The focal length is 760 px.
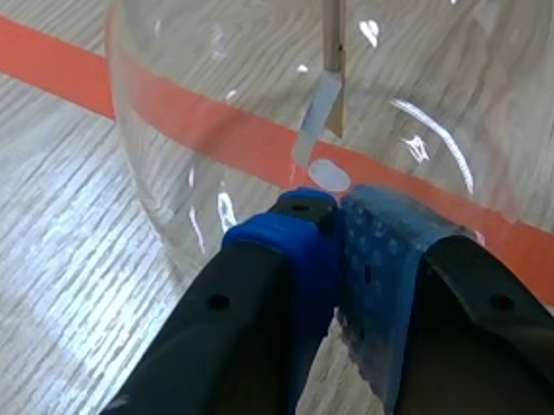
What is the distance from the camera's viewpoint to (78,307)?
184mm

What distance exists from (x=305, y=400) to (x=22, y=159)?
106 millimetres

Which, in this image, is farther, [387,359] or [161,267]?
[161,267]

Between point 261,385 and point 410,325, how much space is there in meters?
0.024

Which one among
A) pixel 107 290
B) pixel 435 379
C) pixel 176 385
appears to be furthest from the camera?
pixel 107 290

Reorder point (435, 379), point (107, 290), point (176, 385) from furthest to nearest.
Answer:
1. point (107, 290)
2. point (435, 379)
3. point (176, 385)

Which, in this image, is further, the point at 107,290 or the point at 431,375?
the point at 107,290

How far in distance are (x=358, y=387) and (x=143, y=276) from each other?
59 millimetres

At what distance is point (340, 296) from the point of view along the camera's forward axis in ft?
0.406

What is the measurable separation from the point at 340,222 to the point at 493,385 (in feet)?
0.136

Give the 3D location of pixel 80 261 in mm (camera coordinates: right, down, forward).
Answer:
(-50, 14, 192)

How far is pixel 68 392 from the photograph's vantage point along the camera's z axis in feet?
0.563

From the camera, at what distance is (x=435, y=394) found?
10.0 centimetres

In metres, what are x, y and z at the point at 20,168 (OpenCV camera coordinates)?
(-0.071, -0.011, 0.211)

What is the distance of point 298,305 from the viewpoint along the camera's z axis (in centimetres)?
10.8

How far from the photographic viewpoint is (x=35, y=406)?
17.0cm

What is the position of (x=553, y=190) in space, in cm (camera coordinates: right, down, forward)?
(7.3, -0.5, 20.0)

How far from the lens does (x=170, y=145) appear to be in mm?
208

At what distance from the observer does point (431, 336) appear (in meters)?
0.099

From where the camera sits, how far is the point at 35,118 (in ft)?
0.728

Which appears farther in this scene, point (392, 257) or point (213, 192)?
point (213, 192)

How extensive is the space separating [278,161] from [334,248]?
0.281 feet

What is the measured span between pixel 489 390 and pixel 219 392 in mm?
31
